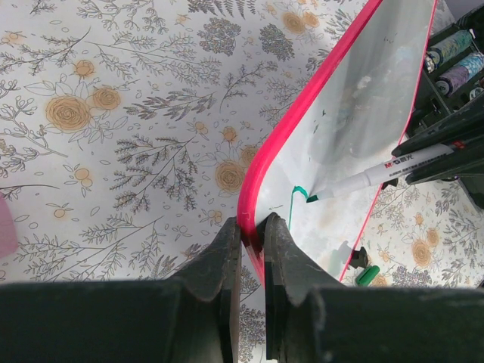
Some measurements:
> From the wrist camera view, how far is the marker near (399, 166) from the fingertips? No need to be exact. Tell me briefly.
About 3 inches.
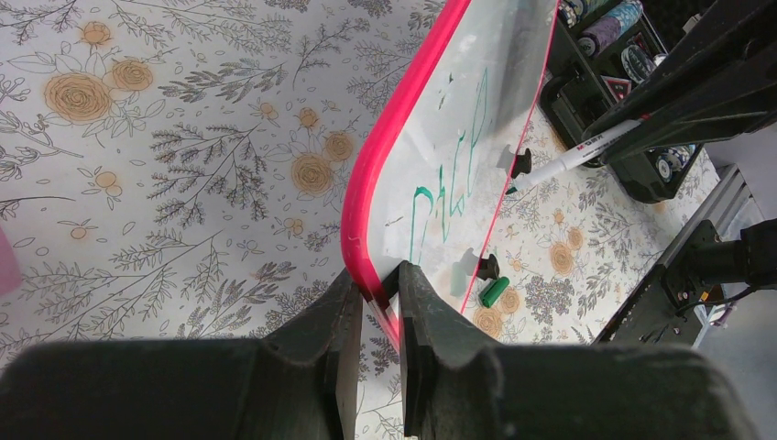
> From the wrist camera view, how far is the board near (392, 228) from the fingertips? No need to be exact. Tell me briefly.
About 1 inch.
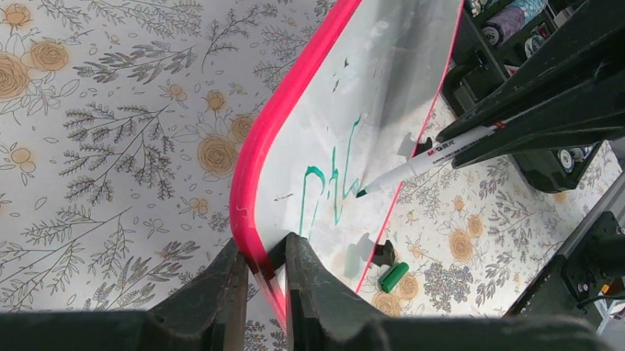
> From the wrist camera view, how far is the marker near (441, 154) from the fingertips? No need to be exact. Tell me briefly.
About 5 inches.
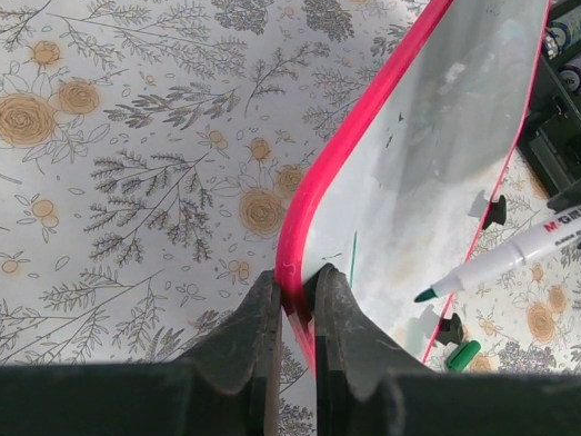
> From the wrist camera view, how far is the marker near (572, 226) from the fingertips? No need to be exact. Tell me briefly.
About 3 inches.
